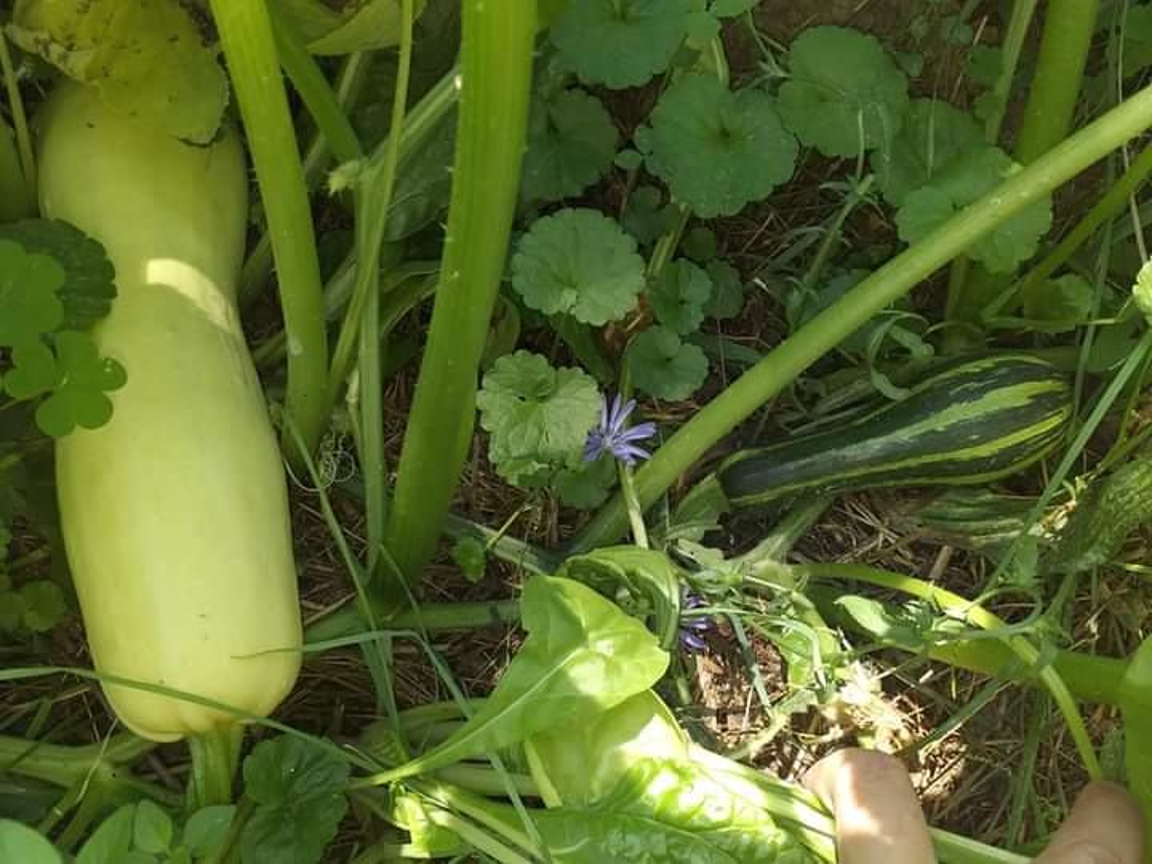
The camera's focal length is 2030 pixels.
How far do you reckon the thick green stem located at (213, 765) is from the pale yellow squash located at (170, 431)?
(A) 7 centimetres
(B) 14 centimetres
(B) 14 centimetres
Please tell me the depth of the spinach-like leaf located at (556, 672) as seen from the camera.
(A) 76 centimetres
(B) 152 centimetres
(A) 76 centimetres
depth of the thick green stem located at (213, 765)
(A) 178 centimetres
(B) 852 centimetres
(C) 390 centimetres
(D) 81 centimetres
(D) 81 centimetres
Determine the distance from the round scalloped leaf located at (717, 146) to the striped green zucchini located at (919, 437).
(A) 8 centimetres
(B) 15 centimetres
(B) 15 centimetres
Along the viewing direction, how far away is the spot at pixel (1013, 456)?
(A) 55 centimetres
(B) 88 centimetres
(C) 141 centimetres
(B) 88 centimetres
